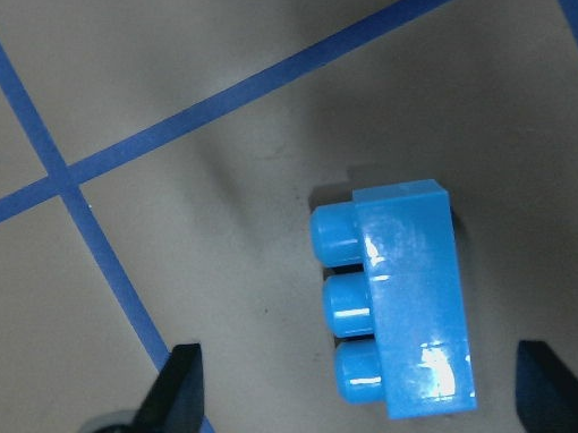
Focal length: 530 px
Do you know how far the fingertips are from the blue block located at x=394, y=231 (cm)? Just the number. 4.9
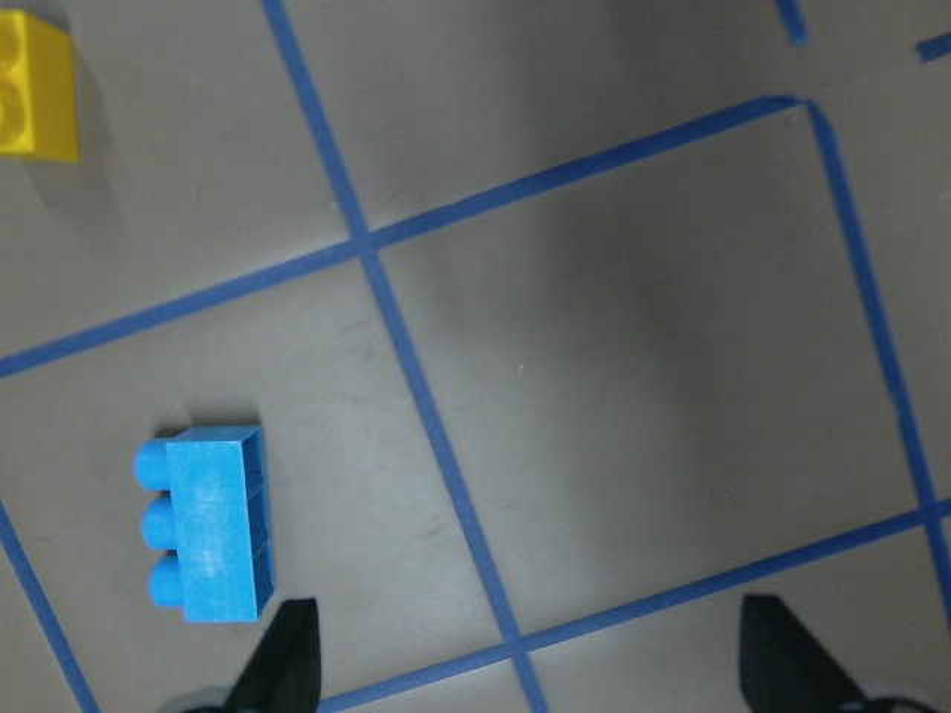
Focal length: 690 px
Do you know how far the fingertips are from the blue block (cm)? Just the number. 24.0
